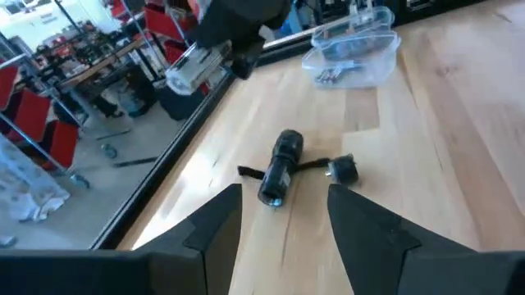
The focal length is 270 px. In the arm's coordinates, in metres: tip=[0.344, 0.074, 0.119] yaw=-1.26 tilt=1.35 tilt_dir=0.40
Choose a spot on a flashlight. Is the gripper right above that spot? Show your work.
Flashlight: pixel (280, 166)
Going straight down, the gripper lands: below the picture
Offset right in the picture ≈ -0.030 m
Offset up in the picture ≈ 0.140 m
Picture right, in the arm's axes = (cos(yaw), sin(yaw)) = (cos(-1.26), sin(-1.26)) = (0.306, -0.952)
Picture up, in the arm's axes = (-sin(yaw), cos(yaw)) = (0.952, 0.306)
Move = offset right × picture right + offset up × picture up = -0.030 × (0.306, -0.952) + 0.140 × (0.952, 0.306) = (0.124, 0.071) m
Goal = tip + move = (0.344, 0.074) + (0.124, 0.071) = (0.468, 0.145) m
Distance to move = √(0.124² + 0.071²) = 0.143 m
Lined up (within 0.02 m)? 0.143 ≥ 0.02, so no
